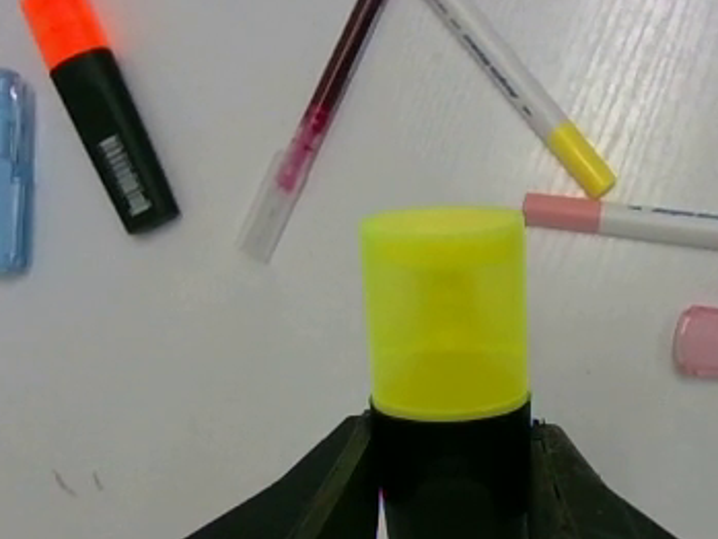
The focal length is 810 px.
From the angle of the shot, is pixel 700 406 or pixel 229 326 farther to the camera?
pixel 229 326

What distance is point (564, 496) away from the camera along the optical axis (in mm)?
99

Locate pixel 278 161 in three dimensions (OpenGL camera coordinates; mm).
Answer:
(-32, 43, -344)

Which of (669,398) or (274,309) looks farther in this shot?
(274,309)

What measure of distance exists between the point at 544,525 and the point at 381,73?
0.886 ft

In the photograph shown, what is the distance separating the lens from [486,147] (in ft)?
1.063

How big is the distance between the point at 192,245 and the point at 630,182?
0.183 m

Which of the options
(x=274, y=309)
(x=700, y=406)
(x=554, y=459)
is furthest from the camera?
(x=274, y=309)

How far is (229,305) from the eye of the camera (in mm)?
350

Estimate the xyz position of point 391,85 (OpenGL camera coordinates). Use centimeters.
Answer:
(1.4, 7.4, -33.5)

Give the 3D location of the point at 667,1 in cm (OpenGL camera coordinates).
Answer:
(12.0, 10.5, -30.8)

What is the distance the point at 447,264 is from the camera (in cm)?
12.1

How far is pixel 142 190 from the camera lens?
1.149 ft

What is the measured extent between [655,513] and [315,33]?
23.8 cm

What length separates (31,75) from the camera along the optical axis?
375mm

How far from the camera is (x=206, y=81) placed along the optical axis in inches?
13.96

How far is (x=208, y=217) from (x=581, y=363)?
16.6 centimetres

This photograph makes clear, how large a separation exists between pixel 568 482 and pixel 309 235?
245mm

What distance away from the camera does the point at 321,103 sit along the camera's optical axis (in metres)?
0.336

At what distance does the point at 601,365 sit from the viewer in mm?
310

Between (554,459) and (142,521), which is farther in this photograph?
(142,521)

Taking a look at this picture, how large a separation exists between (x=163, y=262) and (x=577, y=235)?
0.174 metres

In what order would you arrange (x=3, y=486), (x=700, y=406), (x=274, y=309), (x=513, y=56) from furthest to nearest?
1. (x=3, y=486)
2. (x=274, y=309)
3. (x=513, y=56)
4. (x=700, y=406)
